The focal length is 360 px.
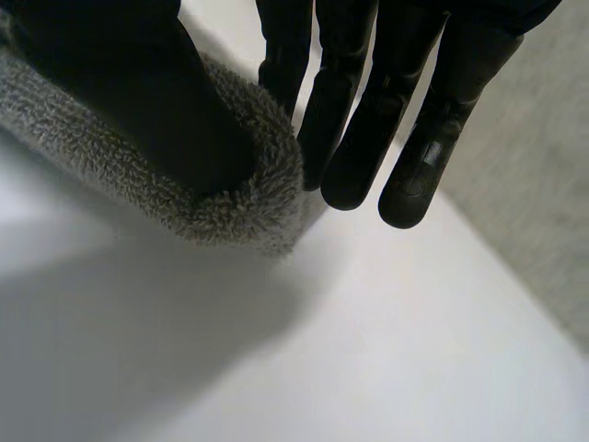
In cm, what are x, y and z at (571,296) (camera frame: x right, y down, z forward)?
(42.6, 11.9, 54.7)

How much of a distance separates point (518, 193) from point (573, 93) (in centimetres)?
15.4

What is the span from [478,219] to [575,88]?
0.224m

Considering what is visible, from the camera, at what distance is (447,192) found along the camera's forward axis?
61.0 cm

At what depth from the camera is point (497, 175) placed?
56.9cm

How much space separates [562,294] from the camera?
0.552m

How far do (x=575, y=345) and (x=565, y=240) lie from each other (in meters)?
0.163

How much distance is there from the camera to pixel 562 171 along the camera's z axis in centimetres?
52.5

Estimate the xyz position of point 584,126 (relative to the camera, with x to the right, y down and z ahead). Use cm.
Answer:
(41.1, -12.8, 50.3)

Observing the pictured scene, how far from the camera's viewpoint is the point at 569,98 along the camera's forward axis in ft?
1.662

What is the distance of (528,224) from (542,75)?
21.8cm

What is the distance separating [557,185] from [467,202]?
123mm

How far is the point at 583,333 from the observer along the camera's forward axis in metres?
0.547

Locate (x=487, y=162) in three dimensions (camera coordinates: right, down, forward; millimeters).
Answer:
(312, -88, 573)

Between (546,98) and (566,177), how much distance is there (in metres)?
0.119

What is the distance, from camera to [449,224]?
0.544m

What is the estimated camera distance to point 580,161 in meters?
0.512

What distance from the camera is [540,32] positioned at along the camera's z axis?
511 mm
